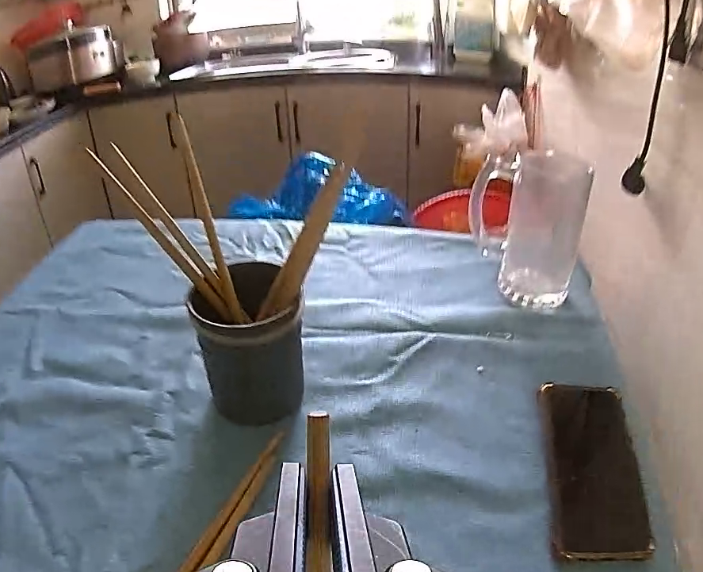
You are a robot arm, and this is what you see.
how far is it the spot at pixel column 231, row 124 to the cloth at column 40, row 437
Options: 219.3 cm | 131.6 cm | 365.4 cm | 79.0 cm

131.6 cm

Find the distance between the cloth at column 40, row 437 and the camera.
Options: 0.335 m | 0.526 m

0.335 m

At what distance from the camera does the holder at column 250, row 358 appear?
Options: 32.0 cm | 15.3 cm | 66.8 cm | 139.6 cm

32.0 cm

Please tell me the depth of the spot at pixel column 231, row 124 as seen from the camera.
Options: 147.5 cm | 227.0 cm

147.5 cm

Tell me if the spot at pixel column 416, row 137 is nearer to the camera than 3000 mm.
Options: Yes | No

Yes

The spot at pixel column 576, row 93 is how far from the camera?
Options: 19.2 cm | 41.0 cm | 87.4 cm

87.4 cm

